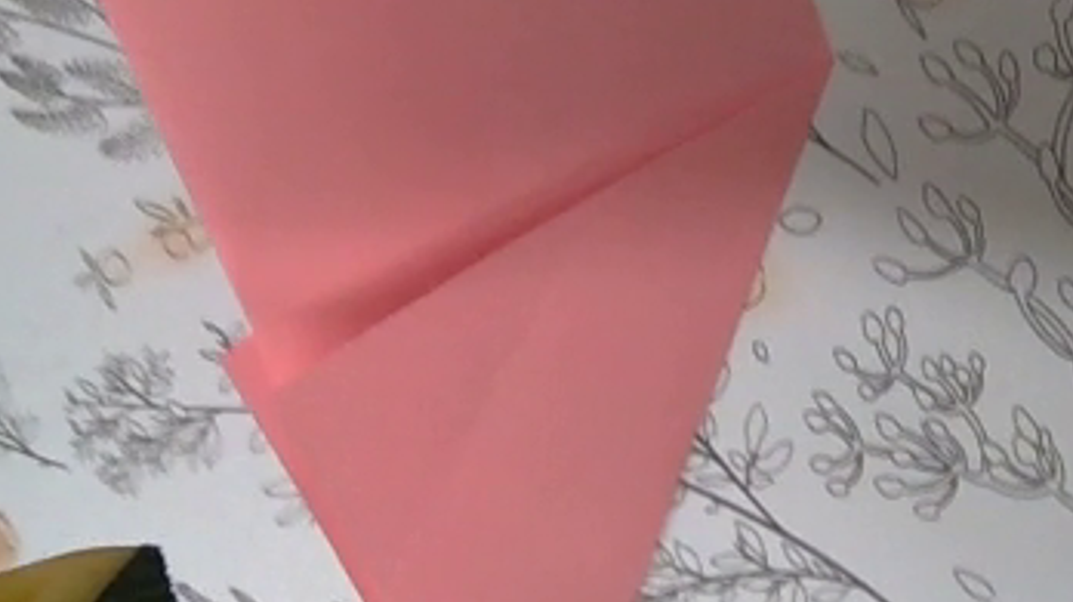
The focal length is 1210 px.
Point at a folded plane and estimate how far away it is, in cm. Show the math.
Location: (396, 78)
Edges: (227, 266), (821, 26)
Size in the image = sqrt((821 - 227)^2 + (266 - 26)^2) = 641 px
Real size: about 9.8 cm
Depth = focal length * real size / size in the image = 1210 * 9.8 / 641 = 18.5 cm
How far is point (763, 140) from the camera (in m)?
0.191
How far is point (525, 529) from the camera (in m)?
0.186
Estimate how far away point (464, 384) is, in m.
0.181
